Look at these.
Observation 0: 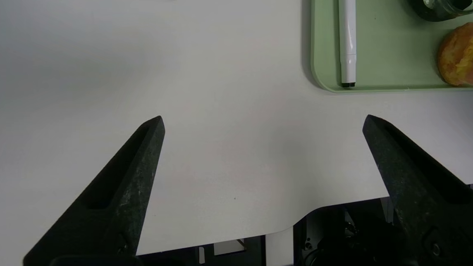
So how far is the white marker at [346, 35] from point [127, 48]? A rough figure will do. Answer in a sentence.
The actual distance between the white marker at [346, 35] and point [127, 48] is close to 0.23 meters.
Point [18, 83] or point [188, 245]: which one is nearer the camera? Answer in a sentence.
Checking point [18, 83] against point [188, 245], the one with less depth is point [18, 83].
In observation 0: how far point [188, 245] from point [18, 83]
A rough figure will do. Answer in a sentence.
The distance from point [188, 245] to point [18, 83] is 0.24 meters.
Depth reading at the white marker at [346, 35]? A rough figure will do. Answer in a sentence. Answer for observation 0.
By my estimate, the white marker at [346, 35] is 0.30 meters from the camera.
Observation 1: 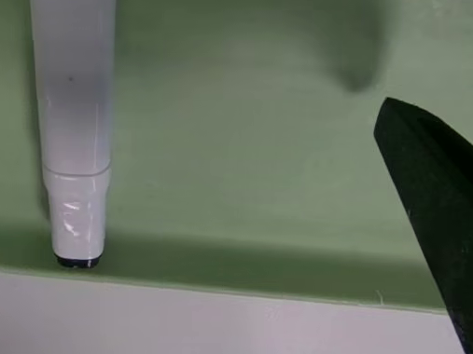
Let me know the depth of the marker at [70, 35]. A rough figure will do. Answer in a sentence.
The camera sees the marker at [70, 35] at a depth of 0.11 meters.
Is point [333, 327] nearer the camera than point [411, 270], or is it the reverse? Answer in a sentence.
Of the two, point [333, 327] and point [411, 270], the one nearest the camera is point [411, 270].
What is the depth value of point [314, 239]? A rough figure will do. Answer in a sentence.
The camera's distance to point [314, 239] comes out to 0.17 meters.
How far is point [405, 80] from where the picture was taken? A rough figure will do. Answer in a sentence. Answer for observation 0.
The scene depth at point [405, 80] is 0.33 meters.
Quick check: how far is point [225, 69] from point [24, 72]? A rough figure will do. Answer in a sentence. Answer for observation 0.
A straight line from point [225, 69] to point [24, 72] would be 0.19 meters long.
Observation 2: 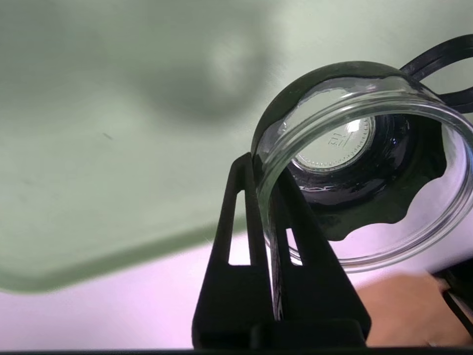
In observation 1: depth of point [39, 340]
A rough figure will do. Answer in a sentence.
The photo places point [39, 340] at a depth of 0.21 meters.
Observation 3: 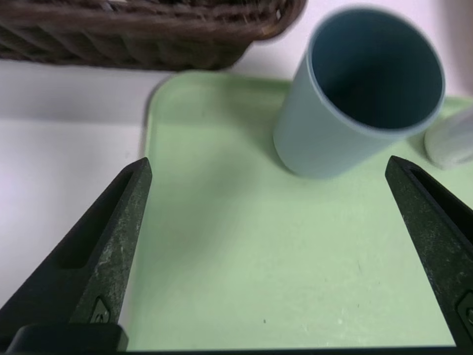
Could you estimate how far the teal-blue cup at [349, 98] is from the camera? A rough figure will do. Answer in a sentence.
The range from the camera to the teal-blue cup at [349, 98] is 0.23 meters.
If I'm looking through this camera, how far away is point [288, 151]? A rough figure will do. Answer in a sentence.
The distance from the camera to point [288, 151] is 0.22 meters.
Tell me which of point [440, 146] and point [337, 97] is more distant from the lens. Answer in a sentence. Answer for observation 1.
Checking point [440, 146] against point [337, 97], the farther from the camera turns out to be point [337, 97].
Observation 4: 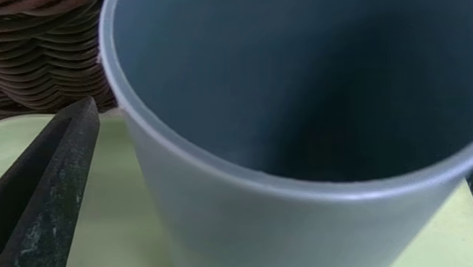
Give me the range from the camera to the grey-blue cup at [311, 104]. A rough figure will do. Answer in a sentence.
Measured from the camera, the grey-blue cup at [311, 104] is 0.14 meters away.
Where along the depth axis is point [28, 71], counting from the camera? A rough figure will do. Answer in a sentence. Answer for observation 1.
From where the picture was taken, point [28, 71] is about 0.13 meters away.
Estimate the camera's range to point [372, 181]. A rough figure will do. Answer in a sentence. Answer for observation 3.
The scene depth at point [372, 181] is 0.25 meters.
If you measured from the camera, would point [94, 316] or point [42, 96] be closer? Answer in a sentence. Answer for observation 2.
Comparing how far point [94, 316] and point [42, 96] are from the camera, the nearer is point [42, 96].
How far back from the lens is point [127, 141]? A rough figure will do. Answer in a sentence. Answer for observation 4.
The distance between the lens and point [127, 141] is 0.19 meters.
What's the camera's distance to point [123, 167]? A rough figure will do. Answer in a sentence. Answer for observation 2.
The photo places point [123, 167] at a depth of 0.19 meters.
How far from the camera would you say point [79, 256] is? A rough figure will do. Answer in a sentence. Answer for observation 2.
In camera coordinates, point [79, 256] has a depth of 0.20 meters.
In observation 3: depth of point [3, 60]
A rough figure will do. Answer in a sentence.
The distance from the camera to point [3, 60] is 0.25 meters.
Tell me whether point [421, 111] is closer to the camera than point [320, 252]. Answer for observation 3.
yes
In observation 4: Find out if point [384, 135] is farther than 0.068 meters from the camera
yes
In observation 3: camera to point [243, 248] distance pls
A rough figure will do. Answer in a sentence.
By my estimate, point [243, 248] is 0.23 meters from the camera.
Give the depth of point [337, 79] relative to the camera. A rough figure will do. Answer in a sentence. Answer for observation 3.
Measured from the camera, point [337, 79] is 0.22 meters away.
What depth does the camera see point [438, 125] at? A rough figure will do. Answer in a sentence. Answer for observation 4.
The scene depth at point [438, 125] is 0.10 meters.
